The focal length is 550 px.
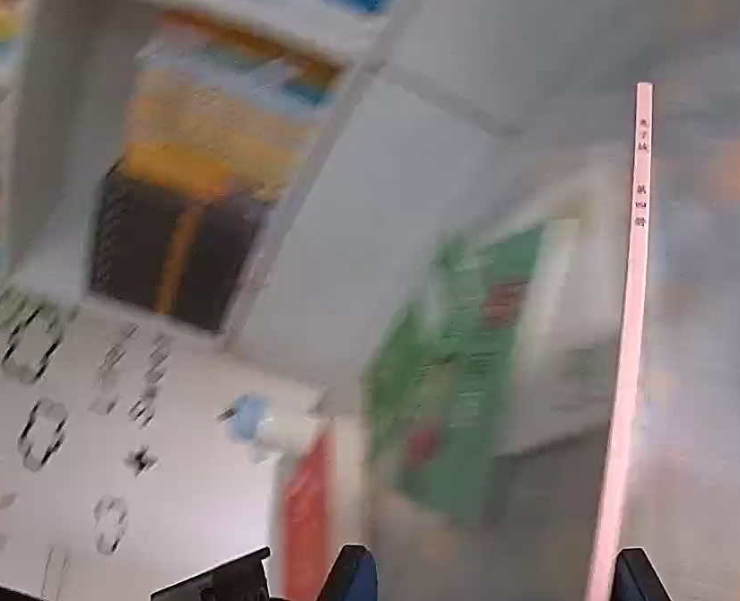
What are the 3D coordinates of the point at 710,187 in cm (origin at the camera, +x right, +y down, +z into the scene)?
(17.7, -6.9, 25.3)

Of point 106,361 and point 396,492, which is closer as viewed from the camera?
point 396,492

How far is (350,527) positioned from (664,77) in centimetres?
46.6

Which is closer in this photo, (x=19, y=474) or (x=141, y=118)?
(x=141, y=118)

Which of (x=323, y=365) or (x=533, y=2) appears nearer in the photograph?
(x=533, y=2)

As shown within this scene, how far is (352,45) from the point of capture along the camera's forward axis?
19.48 inches

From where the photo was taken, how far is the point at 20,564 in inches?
51.02

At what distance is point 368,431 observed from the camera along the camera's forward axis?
0.572 metres

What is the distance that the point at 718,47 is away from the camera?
11.30 inches

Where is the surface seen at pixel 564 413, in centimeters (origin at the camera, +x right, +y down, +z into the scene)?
(10.8, 6.2, 29.1)

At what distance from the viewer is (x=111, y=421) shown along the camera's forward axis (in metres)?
1.728

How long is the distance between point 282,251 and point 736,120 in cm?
51.6

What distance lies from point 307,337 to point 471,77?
1.376 ft

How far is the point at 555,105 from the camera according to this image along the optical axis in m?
0.476

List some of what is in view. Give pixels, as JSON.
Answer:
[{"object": "thin pink book", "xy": [625, 359]}]

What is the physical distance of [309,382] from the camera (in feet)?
2.761

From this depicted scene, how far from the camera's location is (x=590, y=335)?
29.7 centimetres

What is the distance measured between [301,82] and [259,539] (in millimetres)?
1492
